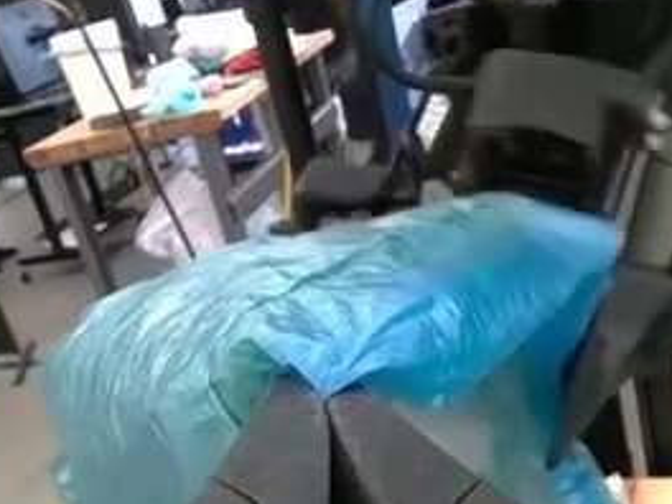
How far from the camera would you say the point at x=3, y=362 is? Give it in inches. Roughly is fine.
143in
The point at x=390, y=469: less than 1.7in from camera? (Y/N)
N
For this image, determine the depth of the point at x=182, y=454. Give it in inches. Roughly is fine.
5in
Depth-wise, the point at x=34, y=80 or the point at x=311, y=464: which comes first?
the point at x=311, y=464
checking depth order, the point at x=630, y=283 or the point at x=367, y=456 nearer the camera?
the point at x=367, y=456
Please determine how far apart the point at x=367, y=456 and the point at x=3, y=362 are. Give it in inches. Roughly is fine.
153in
